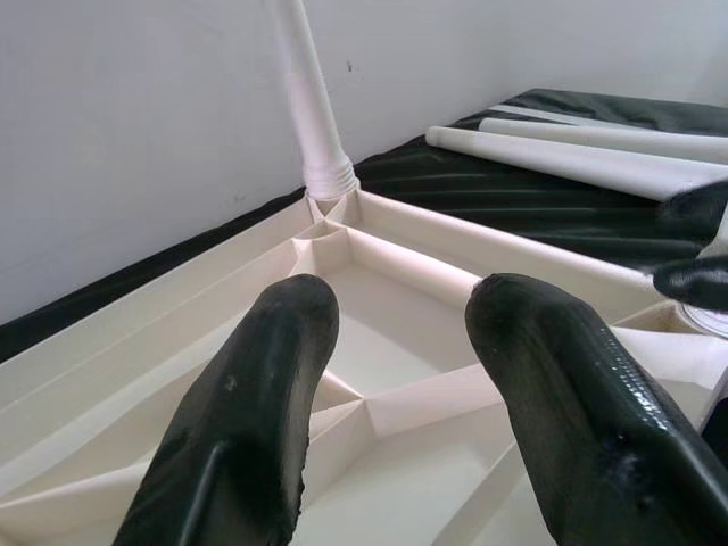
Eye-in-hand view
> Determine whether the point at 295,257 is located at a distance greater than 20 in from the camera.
No
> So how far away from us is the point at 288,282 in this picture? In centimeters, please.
9.1 cm
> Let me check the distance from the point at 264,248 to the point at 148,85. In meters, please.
0.186 m
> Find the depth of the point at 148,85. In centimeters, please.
41.3 cm
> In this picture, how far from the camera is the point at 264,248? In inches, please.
15.9 in
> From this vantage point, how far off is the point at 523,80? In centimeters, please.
80.7 cm
